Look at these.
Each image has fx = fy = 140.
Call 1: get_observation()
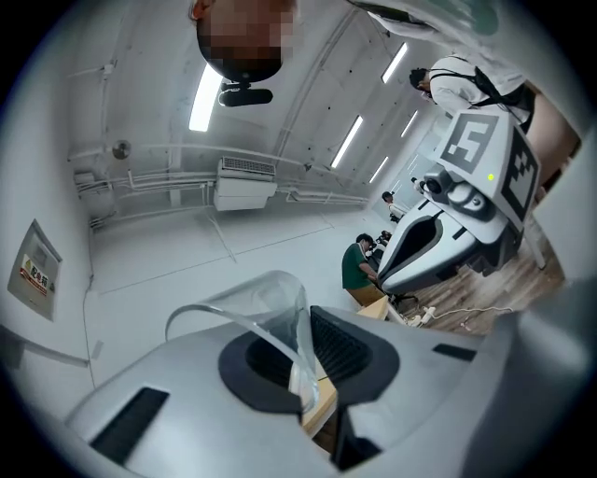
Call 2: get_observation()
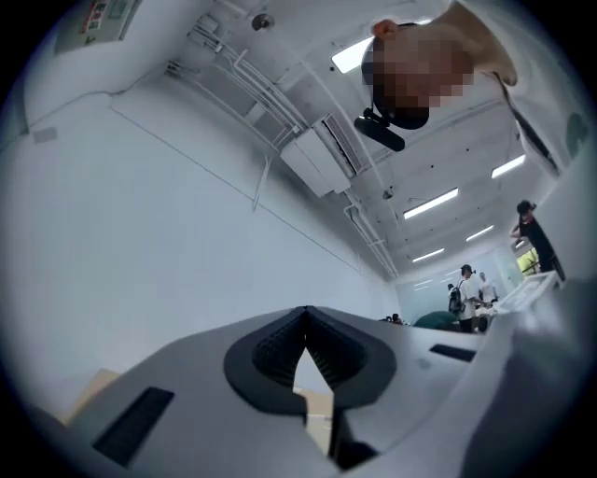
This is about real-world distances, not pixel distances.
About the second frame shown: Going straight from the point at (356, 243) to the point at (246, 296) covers 2.99m.
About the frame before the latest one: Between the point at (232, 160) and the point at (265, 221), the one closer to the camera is the point at (232, 160).
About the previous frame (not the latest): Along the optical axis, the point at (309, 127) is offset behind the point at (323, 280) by 0.45m.
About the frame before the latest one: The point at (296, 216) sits 3.16m from the camera.
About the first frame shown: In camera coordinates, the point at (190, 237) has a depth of 1.60m.
